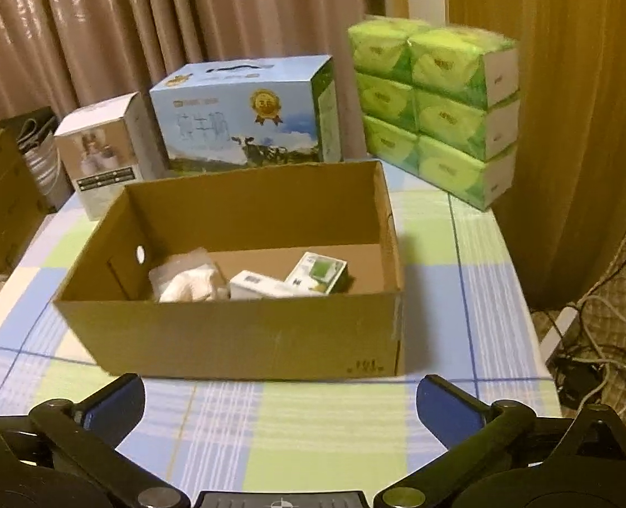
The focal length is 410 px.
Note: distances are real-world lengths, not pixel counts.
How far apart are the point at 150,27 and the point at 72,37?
0.338 m

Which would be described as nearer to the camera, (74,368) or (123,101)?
(74,368)

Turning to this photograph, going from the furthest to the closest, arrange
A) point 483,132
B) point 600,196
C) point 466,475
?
point 600,196 > point 483,132 > point 466,475

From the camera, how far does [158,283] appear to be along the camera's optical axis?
54.1 centimetres

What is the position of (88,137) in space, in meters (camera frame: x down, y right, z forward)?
(-0.194, -0.358, 0.587)

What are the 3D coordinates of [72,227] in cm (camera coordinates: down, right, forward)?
(-5.4, -44.2, 68.3)

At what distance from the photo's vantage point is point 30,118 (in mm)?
1358

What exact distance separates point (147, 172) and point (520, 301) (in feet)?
2.017

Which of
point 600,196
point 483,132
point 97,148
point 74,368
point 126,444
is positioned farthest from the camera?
point 600,196

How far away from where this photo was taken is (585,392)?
647 millimetres

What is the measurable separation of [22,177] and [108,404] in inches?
61.63

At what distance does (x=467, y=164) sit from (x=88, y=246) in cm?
51.2

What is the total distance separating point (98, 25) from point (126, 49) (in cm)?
17.1

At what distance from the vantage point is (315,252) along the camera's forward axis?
564 mm

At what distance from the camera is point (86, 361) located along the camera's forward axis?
1.498 feet

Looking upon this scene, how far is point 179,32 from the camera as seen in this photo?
130.6cm

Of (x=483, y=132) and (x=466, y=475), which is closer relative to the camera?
(x=466, y=475)

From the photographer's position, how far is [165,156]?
0.773 meters

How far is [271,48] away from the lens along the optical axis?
1335 millimetres

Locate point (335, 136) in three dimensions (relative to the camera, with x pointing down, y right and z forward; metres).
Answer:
(-0.188, 0.037, 0.650)

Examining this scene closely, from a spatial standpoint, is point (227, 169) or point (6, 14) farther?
point (6, 14)

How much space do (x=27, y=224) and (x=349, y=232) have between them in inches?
50.81

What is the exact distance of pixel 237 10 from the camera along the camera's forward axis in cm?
127.6
